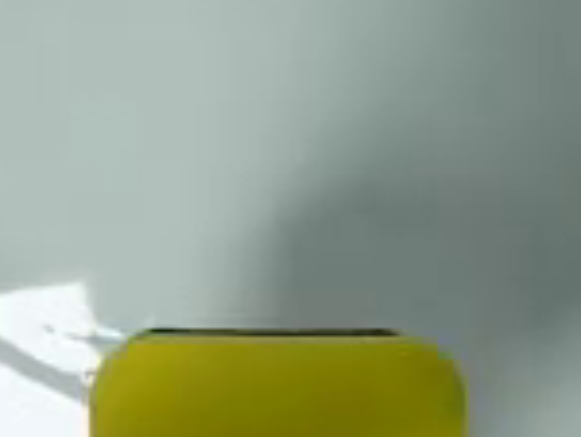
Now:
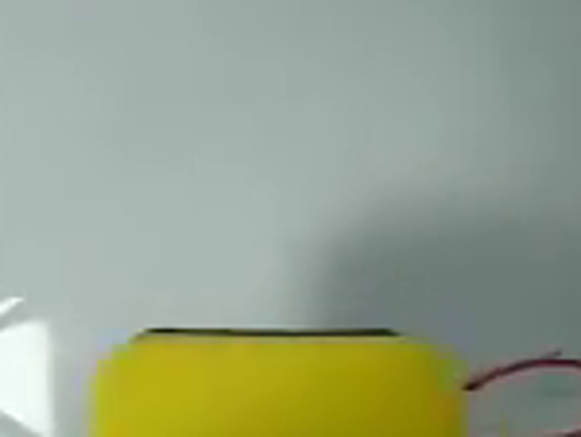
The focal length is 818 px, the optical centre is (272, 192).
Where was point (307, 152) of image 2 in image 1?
out of view
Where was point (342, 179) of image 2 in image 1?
out of view
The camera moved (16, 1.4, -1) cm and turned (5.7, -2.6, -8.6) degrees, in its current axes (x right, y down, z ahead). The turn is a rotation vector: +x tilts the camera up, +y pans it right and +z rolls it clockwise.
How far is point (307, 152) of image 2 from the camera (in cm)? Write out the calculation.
Same point in image 1: out of view, so can't triangulate
Estimated depth ≈ 18.6 cm
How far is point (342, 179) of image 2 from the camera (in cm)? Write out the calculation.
Same point in image 1: out of view, so can't triangulate
Estimated depth ≈ 18.5 cm
